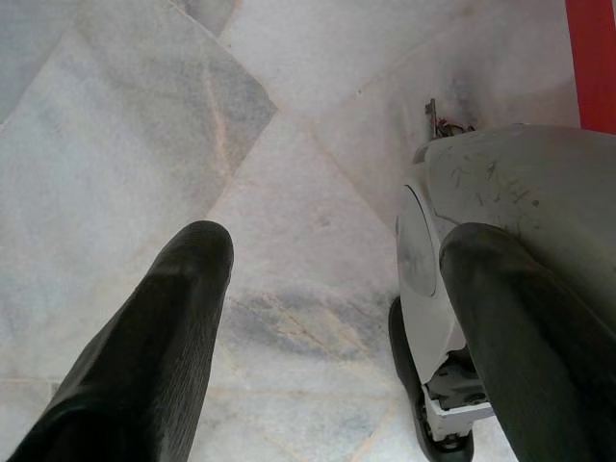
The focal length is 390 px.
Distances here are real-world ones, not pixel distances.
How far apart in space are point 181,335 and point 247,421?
0.52 m

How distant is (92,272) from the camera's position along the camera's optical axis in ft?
1.77

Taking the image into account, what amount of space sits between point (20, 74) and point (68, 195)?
19.1 centimetres

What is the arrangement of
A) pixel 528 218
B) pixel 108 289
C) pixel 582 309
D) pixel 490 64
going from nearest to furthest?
pixel 582 309 → pixel 528 218 → pixel 490 64 → pixel 108 289

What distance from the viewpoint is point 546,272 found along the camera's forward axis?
7.5 cm

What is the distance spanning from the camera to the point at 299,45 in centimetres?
50.7

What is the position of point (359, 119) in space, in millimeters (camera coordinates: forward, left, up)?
(498, -66, 147)

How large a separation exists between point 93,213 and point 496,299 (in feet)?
1.88

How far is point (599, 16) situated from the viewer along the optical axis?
13.02 inches

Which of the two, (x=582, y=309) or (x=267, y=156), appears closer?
(x=582, y=309)

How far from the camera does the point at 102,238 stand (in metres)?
0.54

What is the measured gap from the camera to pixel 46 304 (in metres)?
0.55

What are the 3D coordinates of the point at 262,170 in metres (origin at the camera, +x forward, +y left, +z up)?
(0.514, 0.060, 0.083)

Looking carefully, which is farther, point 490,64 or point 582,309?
point 490,64

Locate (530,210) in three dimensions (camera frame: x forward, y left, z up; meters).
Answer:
(0.093, -0.054, 0.006)

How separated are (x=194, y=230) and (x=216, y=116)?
46.0 cm

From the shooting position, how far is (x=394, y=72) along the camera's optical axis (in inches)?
19.40

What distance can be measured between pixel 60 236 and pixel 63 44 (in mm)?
272

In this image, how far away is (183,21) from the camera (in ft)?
1.73

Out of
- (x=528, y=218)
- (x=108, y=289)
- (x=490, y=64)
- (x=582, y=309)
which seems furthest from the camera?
(x=108, y=289)

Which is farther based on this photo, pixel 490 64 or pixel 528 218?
pixel 490 64

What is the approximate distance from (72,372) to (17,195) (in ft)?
2.06

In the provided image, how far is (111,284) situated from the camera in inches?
21.12
